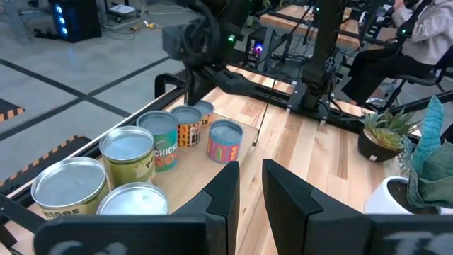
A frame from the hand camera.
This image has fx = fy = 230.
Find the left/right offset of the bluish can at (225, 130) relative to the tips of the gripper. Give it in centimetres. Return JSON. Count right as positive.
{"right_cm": -1.7}

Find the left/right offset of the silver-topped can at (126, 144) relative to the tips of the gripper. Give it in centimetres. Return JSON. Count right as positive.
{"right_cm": -14.7}

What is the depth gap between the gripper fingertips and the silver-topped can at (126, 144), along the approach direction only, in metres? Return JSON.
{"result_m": 0.183}

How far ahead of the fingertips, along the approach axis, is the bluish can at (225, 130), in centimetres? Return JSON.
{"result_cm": 30.9}

